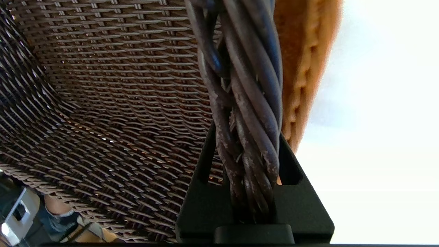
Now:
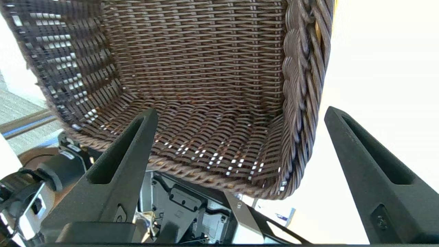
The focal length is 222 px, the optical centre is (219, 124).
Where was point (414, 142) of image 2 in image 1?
[427, 154]
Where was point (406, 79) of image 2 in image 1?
[424, 85]
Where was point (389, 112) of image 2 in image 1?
[401, 121]
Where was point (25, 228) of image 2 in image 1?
[9, 234]
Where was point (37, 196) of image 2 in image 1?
[18, 202]
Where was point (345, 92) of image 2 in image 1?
[353, 97]
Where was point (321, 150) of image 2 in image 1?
[322, 158]
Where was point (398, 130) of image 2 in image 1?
[410, 140]
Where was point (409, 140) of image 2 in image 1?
[421, 151]
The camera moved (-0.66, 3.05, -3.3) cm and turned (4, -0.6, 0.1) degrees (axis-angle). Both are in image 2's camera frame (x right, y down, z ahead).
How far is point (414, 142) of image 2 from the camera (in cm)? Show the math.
In image 1: (427, 154)
Lens distortion: small
With the camera's turn undone = (427, 154) rotated by (-4, 0.6, -0.1) degrees = (434, 170)
Disparity in y = 170 − 142 = 28 px
Pixels from centre = 170 − 124 = 46 px
Depth = (focal length × move down − pixels from centre × move ahead) ÷ disparity = (222 × 3.05 − 46 × (-3.3)) ÷ 28 = (677.1 − (-151.8)) ÷ 28 = 828.9 ÷ 28 = 29.6 cm
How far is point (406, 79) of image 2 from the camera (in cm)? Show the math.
In image 1: (424, 85)
Lens distortion: small
With the camera's turn undone = (424, 85) rotated by (-4, 0.6, -0.1) degrees = (426, 100)
Disparity in y = 100 − 79 = 21 px
Pixels from centre = 100 − 124 = -24 px
Depth = (focal length × move down − pixels from centre × move ahead) ÷ disparity = (222 × 3.05 − (-24) × (-3.3)) ÷ 21 = (677.1 − 79.2) ÷ 21 = 597.9 ÷ 21 = 28.5 cm
